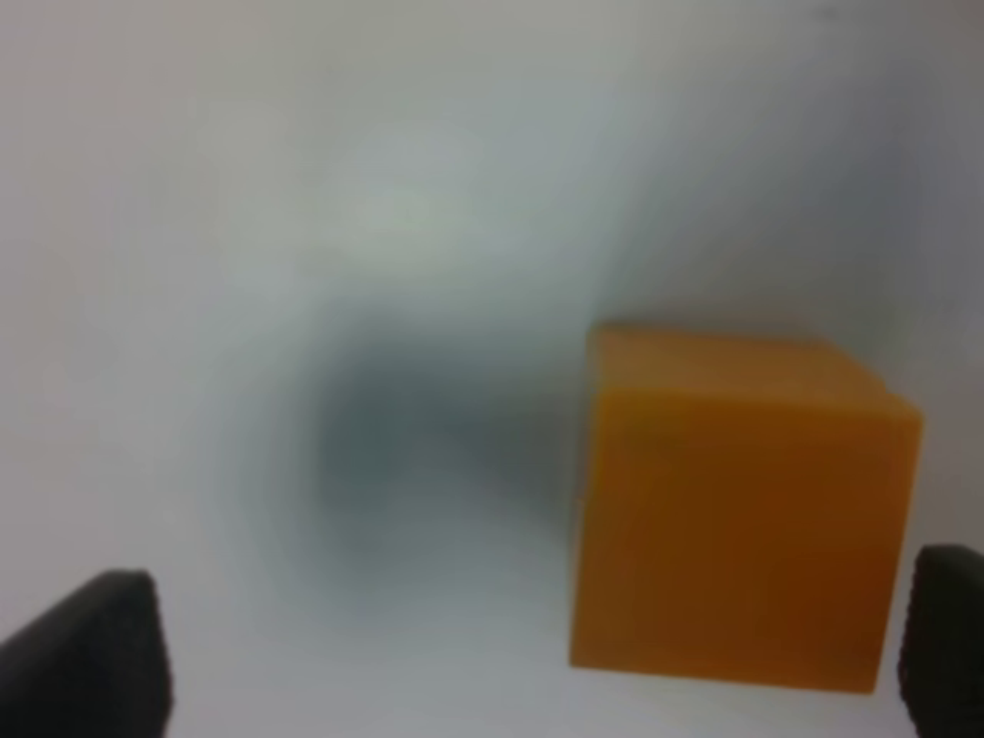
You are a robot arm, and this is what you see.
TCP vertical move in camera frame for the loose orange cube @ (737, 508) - up
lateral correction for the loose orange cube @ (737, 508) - right 2.8 cm
